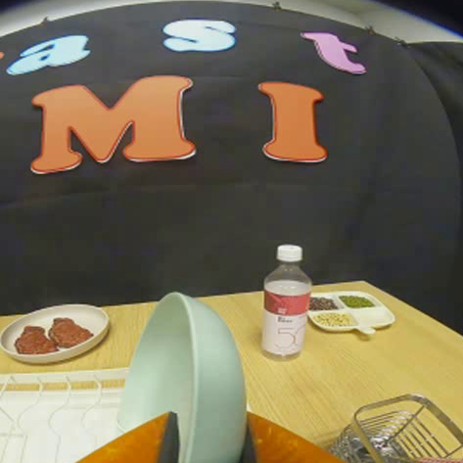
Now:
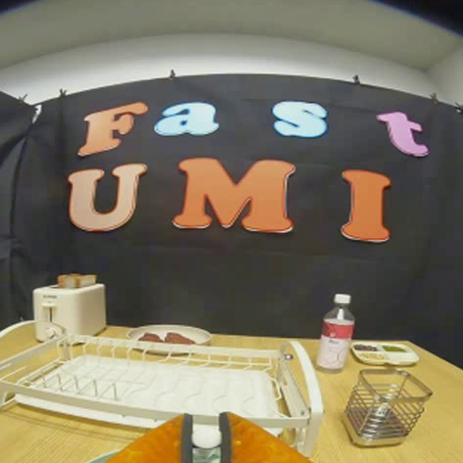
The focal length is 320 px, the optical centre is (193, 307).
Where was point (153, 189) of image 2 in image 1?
[2, 135]
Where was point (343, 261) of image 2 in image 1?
[268, 188]
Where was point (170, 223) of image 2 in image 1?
[28, 170]
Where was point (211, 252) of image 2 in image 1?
[89, 196]
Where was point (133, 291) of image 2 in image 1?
[2, 267]
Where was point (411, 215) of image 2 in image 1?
[350, 134]
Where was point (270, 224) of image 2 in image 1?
[163, 151]
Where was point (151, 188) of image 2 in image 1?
[0, 134]
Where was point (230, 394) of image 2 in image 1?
hidden
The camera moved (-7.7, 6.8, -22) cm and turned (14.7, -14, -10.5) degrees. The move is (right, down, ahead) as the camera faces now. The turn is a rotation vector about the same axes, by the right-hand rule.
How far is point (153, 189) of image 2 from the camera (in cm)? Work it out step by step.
In image 1: (2, 135)
Lens distortion: too large to triangulate
Estimated depth ~ 90.3 cm
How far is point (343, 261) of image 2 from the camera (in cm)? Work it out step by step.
In image 1: (268, 188)
Lens distortion: too large to triangulate
Estimated depth ~ 81.6 cm
